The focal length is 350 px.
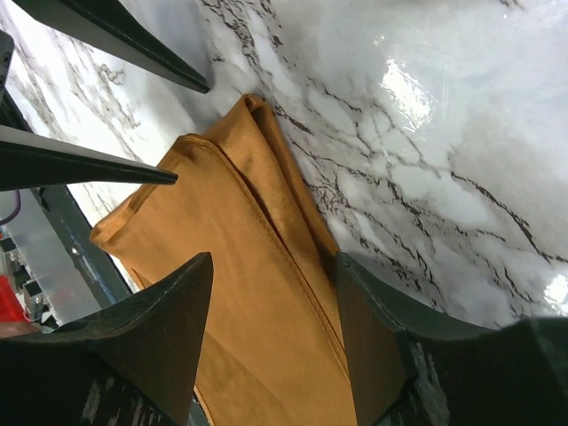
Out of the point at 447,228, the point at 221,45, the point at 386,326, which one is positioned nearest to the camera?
the point at 386,326

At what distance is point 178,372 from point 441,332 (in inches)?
2.97

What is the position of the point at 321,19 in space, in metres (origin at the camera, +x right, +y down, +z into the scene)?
(0.012, -0.067, 0.118)

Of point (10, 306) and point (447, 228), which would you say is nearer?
point (447, 228)

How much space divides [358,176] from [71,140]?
296 mm

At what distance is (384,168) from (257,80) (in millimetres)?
66

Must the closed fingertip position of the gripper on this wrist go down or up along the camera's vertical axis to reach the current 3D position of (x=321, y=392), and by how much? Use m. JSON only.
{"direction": "down", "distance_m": 0.079}

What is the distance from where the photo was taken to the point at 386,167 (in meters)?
0.123

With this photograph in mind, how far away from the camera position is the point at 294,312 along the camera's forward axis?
7.21 inches

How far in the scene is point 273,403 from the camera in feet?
0.797

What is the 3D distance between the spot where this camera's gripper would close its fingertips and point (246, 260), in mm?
47

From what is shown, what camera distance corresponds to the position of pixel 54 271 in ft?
1.932

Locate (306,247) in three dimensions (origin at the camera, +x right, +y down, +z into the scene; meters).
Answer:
(0.009, 0.015, 0.158)

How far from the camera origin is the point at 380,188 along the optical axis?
0.419 ft

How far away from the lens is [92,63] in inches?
9.29

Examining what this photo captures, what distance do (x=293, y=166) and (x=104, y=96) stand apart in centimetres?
17.2

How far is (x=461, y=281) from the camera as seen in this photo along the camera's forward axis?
12.0 centimetres

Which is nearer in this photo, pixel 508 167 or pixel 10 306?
pixel 508 167

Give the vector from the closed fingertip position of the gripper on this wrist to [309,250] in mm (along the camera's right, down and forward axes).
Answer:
(16, -3, 8)

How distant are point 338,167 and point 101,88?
195mm

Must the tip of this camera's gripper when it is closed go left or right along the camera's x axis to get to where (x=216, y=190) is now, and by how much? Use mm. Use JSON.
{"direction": "left", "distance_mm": 31}

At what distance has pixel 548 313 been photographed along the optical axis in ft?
0.347

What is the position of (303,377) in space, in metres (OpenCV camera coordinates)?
(0.010, 0.093, 0.199)

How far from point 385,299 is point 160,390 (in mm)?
62

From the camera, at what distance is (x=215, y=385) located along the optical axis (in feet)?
0.987

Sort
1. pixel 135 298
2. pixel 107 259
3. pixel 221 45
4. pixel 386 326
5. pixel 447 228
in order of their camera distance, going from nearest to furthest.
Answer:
pixel 386 326 < pixel 135 298 < pixel 447 228 < pixel 221 45 < pixel 107 259

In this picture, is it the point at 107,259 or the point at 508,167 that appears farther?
the point at 107,259
